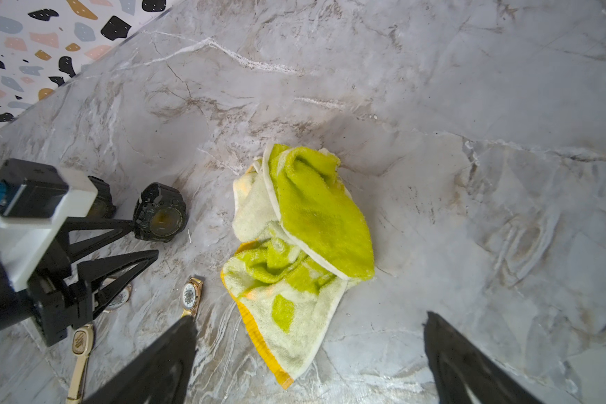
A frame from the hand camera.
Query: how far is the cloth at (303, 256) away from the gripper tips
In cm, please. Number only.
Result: 13.5
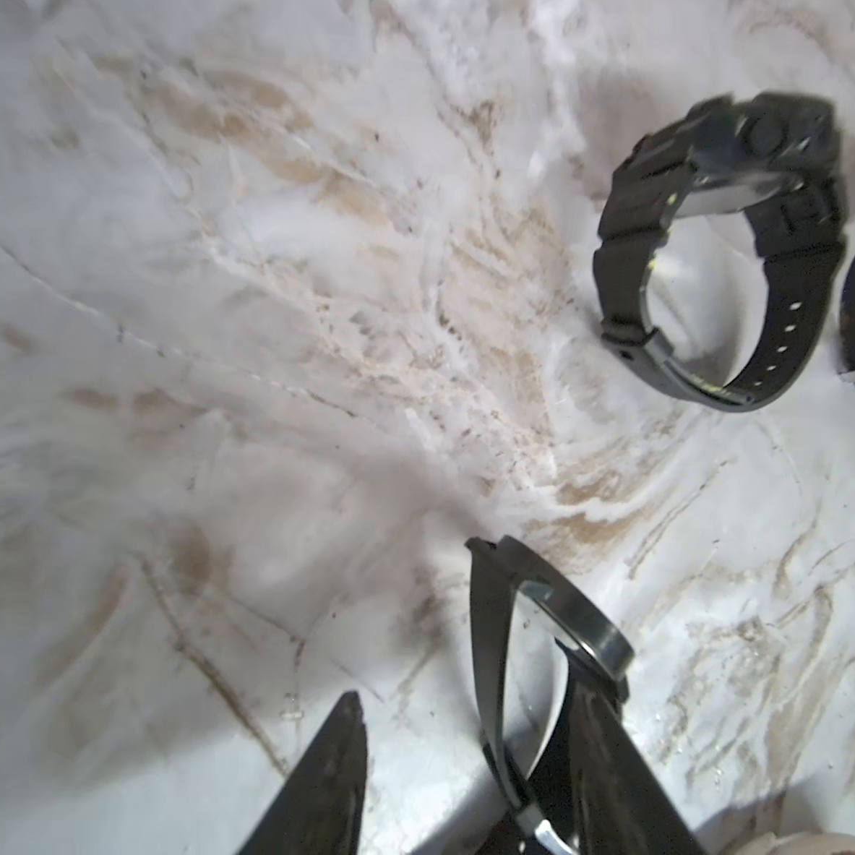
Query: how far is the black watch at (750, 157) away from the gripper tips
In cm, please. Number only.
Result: 13.1
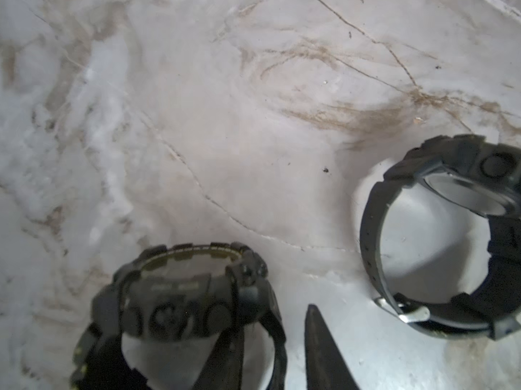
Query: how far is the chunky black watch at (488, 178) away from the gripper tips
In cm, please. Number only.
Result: 9.9
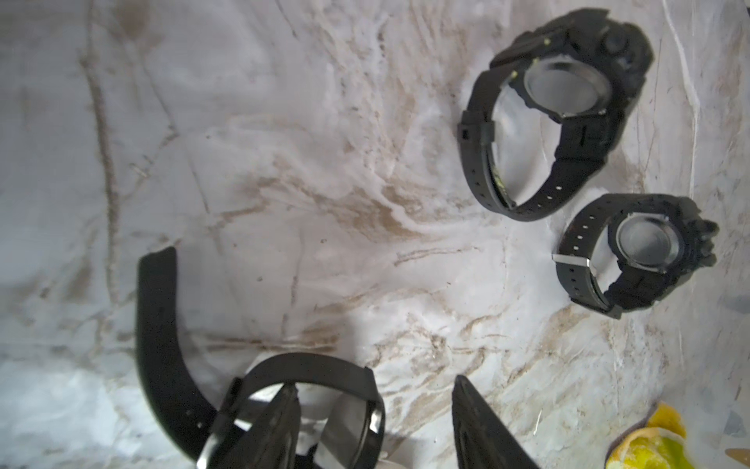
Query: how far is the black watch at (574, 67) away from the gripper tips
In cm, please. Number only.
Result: 15.2
